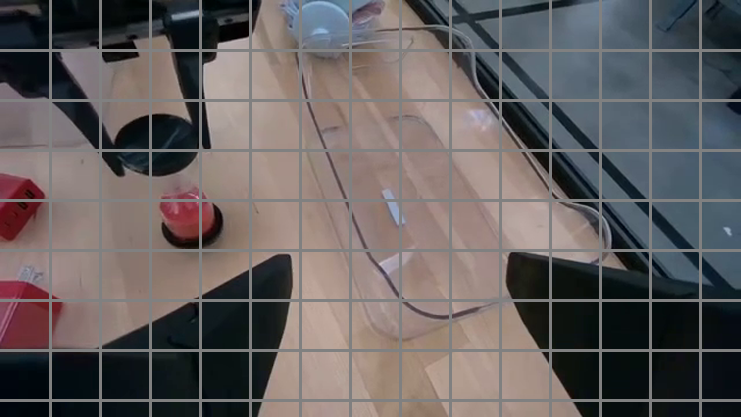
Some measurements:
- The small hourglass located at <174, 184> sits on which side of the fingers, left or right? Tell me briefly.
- Hmm, left.
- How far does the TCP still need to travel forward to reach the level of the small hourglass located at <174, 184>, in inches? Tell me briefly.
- Close to 6.7 in.
